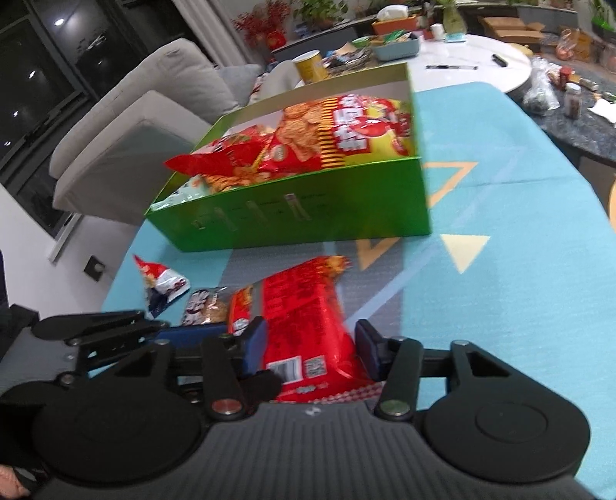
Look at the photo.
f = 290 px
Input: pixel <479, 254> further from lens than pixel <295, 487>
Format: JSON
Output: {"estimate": true}
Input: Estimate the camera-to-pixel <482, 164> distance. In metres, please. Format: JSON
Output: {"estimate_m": 0.21}
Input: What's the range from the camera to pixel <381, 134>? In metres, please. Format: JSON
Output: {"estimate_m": 0.20}
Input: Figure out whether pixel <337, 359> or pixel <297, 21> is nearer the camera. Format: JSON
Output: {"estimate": "pixel <337, 359>"}
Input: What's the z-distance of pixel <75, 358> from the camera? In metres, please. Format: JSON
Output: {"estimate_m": 0.10}
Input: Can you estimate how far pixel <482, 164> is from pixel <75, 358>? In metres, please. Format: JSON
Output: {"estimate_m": 0.32}
